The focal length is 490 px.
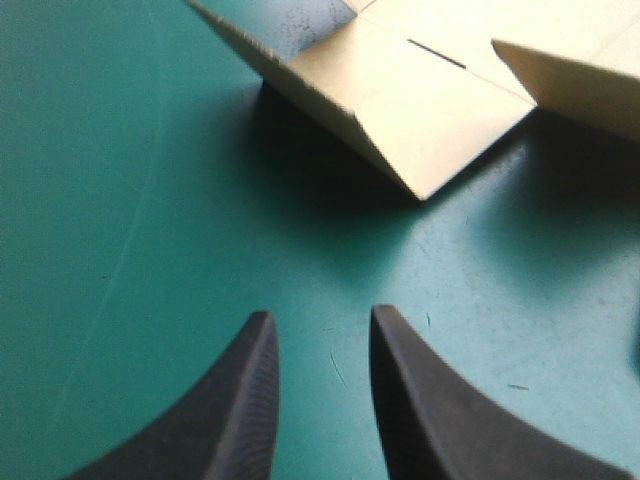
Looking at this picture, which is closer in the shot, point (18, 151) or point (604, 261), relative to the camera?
point (604, 261)

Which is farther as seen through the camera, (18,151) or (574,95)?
(18,151)

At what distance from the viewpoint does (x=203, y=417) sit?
0.246ft

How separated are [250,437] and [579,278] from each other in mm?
237

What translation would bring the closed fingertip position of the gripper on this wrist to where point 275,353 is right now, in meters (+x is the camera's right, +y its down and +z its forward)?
(-0.011, 0.000, -0.009)

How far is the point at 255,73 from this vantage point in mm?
408

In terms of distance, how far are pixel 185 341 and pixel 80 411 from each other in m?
0.061

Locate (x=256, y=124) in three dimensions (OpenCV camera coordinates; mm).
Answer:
(-45, -68, 371)

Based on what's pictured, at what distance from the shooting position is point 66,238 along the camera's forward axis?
0.328 meters

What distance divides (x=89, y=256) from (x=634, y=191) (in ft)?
1.097

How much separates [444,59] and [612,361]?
0.808 ft

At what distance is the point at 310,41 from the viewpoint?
16.75 inches

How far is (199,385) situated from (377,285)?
201mm

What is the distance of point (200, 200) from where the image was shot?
33.3 cm

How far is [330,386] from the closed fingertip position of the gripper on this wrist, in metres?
0.140

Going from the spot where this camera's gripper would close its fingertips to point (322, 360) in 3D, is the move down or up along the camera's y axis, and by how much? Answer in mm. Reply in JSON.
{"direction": "down", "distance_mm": 44}

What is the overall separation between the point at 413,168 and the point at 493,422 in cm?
26.6

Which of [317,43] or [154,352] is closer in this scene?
[154,352]

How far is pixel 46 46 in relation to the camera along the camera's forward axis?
47.4cm

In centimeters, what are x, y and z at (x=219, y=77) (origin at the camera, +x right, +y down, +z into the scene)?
(-8.0, -11.4, 41.1)

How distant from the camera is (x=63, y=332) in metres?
0.287

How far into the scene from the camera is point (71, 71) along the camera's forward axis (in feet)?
1.452

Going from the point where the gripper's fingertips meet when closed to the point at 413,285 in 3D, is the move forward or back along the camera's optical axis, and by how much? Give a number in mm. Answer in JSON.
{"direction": "forward", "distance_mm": 156}

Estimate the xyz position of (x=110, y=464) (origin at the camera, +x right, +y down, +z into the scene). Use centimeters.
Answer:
(-2.6, 3.1, 6.3)

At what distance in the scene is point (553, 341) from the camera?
24.8cm
